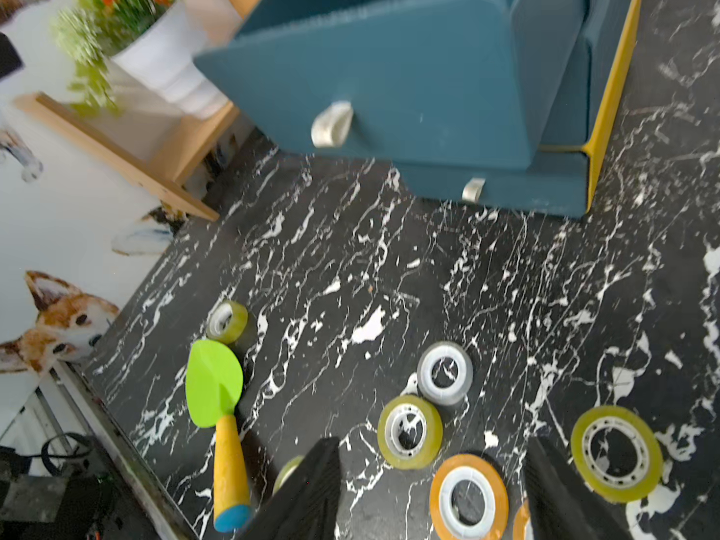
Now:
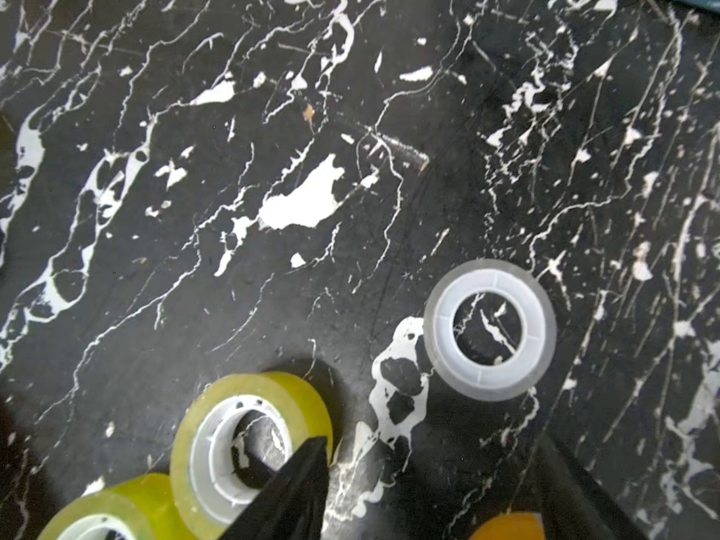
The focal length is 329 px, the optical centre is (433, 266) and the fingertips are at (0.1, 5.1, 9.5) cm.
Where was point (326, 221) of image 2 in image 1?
[378, 336]
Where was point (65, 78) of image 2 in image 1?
[274, 291]
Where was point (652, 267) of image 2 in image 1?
[516, 334]
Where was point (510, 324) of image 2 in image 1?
[454, 370]
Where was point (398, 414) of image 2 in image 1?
[410, 418]
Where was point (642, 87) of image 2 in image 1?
[509, 251]
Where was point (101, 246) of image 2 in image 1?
[290, 362]
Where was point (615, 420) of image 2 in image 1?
[502, 408]
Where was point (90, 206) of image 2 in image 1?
[286, 345]
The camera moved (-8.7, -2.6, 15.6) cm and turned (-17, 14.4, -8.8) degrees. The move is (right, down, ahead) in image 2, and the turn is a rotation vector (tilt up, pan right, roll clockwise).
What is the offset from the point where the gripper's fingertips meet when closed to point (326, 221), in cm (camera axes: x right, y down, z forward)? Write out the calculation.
In image 1: (378, 336)
Lens distortion: small
Without the rotation = (378, 336) rotated by (17, -14.4, 8.8) degrees = (285, 222)
Parallax in x = 285 − 326 = -41 px
Pixels from centre = 285 − 433 = -148 px
Depth = (focal length × move right − pixels from centre × move ahead) ÷ parallax = (329 × (-8.7) − (-148) × 15.6) ÷ (-41) = (-2862.3 − (-2308.8)) ÷ (-41) = -553.5 ÷ (-41) = 13.5 cm
Right of the camera = (x − centre x) × depth ÷ focal length = (326 − 433) × 13.5 ÷ 329 = -4.4 cm
Down from the camera = (y − centre y) × depth ÷ focal length = (221 − 266) × 13.5 ÷ 329 = -1.8 cm
Offset = (right, down, depth) − fingertips = (-4.4, -1.8, 13.5) − (0.1, 5.1, 9.5) = (-4.5, -6.9, 4.0) cm
Between the fingers? no
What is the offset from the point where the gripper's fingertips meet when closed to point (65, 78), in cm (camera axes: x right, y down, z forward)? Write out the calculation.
In image 1: (274, 291)
Lens distortion: small
Without the rotation = (274, 291) rotated by (17, -14.4, 8.8) degrees = (152, 149)
Parallax in x = 152 − 65 = 87 px
Pixels from centre = 152 − 433 = -281 px
Depth = (focal length × move right − pixels from centre × move ahead) ÷ parallax = (329 × (-8.7) − (-281) × 15.6) ÷ 87 = (-2862.3 − (-4383.6)) ÷ 87 = 1521.3 ÷ 87 = 17.5 cm
Right of the camera ≈ -19.6 cm
Down from the camera ≈ -9.3 cm
Offset = (right, down, depth) − fingertips = (-19.6, -9.3, 17.5) − (0.1, 5.1, 9.5) = (-19.7, -14.4, 8.0) cm
Between the fingers? no
